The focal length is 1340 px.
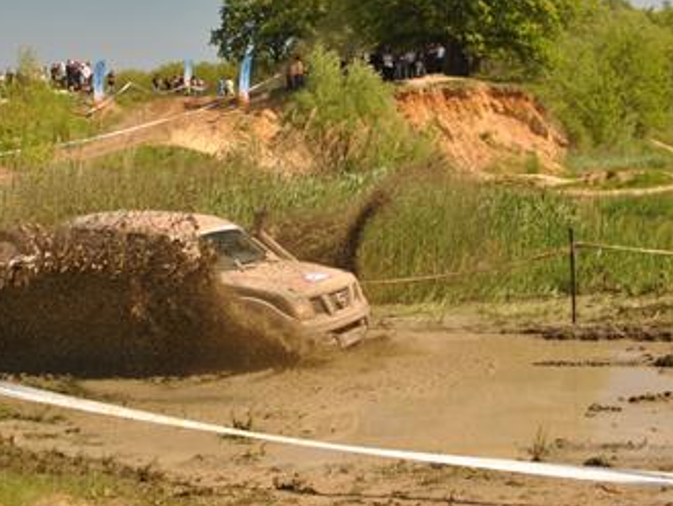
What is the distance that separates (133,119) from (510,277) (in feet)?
116

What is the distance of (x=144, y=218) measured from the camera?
1669cm

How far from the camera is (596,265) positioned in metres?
22.8

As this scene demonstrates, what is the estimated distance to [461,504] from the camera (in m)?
10.5

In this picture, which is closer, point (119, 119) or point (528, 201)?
point (528, 201)

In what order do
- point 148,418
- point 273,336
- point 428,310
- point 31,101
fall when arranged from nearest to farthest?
point 148,418 → point 273,336 → point 428,310 → point 31,101

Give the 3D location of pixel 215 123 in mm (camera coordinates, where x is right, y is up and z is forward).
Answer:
(-4723, 5043, 52075)

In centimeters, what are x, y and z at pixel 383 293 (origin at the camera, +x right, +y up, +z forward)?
(78, -68, 2242)

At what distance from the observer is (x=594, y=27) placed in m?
77.7

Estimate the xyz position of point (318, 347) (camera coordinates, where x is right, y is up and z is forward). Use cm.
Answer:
(-22, -113, 1610)

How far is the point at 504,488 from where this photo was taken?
431 inches

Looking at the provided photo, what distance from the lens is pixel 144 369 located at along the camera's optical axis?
53.6 feet

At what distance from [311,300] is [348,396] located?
1535 mm

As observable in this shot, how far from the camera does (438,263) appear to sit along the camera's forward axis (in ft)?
75.0

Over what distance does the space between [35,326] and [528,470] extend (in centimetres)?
826

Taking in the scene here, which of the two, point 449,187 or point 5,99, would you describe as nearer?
point 449,187

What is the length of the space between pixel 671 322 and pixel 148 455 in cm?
910

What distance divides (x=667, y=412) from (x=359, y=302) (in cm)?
449

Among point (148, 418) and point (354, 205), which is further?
point (354, 205)

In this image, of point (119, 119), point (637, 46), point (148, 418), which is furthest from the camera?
point (637, 46)

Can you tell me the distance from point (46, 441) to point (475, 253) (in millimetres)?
11162

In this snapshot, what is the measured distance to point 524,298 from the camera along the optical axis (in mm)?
22215

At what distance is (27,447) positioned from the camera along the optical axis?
516 inches
